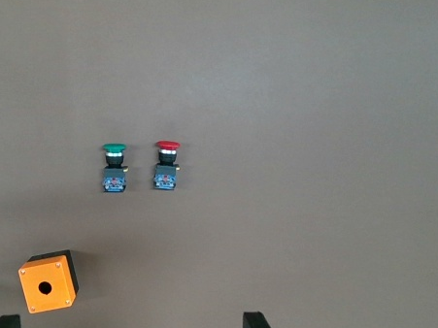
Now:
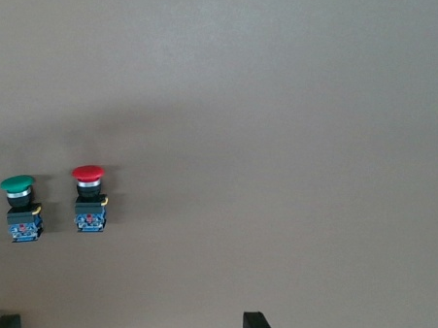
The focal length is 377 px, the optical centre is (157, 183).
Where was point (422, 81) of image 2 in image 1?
[412, 103]
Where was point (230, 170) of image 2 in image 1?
[270, 155]
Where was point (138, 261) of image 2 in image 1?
[194, 221]
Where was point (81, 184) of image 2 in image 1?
[162, 151]
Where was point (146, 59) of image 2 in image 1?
[219, 69]
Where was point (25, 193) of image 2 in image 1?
[120, 154]
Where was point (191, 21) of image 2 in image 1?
[253, 47]
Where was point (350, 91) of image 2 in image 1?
[360, 106]
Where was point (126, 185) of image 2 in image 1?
[193, 159]
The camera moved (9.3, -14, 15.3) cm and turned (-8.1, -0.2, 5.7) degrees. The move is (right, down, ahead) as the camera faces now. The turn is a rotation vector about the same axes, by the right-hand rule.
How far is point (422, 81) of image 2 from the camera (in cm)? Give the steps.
Same point in image 1: (412, 103)
Lens distortion: small
With the camera's turn undone = (412, 103) rotated by (8.1, 0.2, -5.7) degrees = (413, 18)
Shift in y = 18 - 81 = -63 px
Pixels from centre = 18 - 183 = -165 px
Depth = (focal length * move down - pixels from centre * move ahead) / shift = (377 * (-14) - (-165) * 15.3) / (-63) = (-5278 - (-2524.5)) / (-63) = -2753.5 / (-63) = 43.7 cm
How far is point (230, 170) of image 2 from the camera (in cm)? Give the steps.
Same point in image 1: (270, 155)
Lens distortion: small
With the camera's turn undone = (270, 155) rotated by (8.1, 0.2, -5.7) degrees = (268, 89)
Shift in y = 89 - 170 = -81 px
Pixels from centre = 89 - 183 = -94 px
Depth = (focal length * move down - pixels from centre * move ahead) / shift = (377 * (-14) - (-94) * 15.3) / (-81) = (-5278 - (-1438.2)) / (-81) = -3839.8 / (-81) = 47.4 cm
